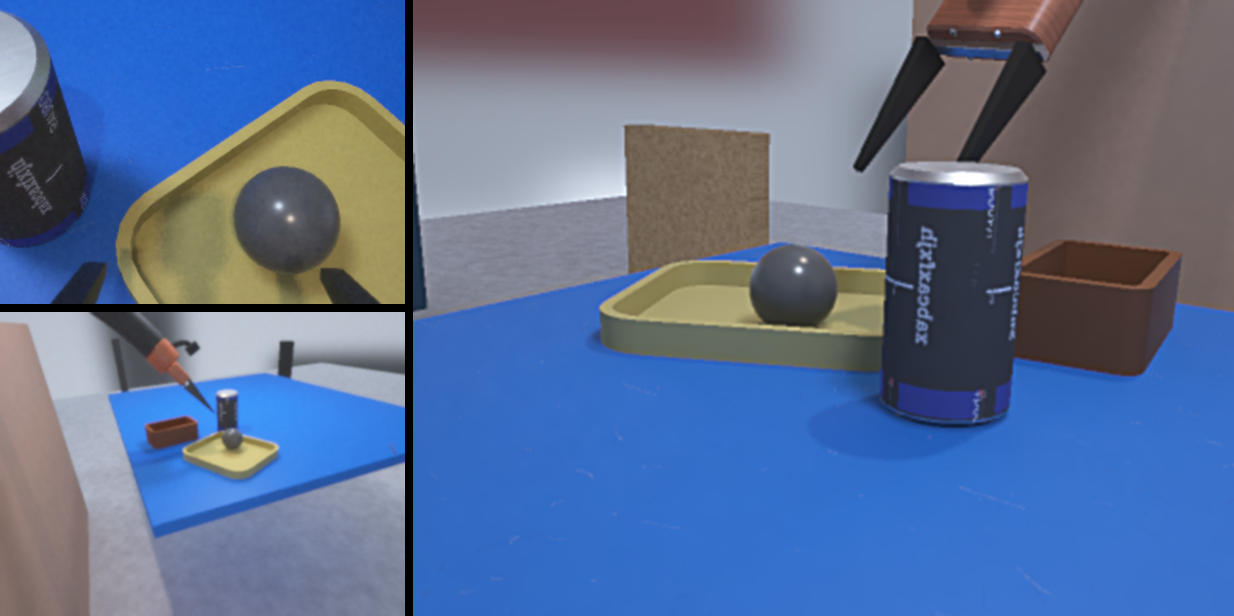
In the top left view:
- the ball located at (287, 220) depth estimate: 20 cm
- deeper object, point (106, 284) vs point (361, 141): point (361, 141)
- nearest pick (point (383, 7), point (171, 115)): point (171, 115)
